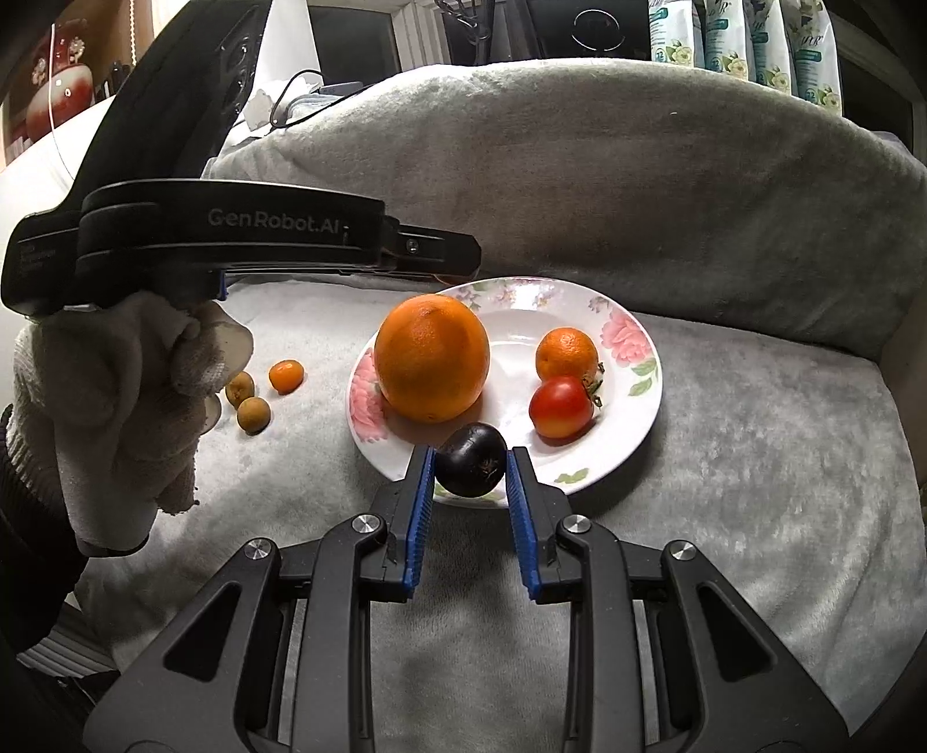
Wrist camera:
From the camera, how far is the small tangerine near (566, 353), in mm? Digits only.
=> 187
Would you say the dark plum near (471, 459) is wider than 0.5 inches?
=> yep
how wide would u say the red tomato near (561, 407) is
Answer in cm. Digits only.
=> 3.1
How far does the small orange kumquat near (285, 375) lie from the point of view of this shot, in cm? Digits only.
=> 24.8
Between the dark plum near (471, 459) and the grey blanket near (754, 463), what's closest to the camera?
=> dark plum
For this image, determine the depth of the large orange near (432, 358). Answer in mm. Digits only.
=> 169
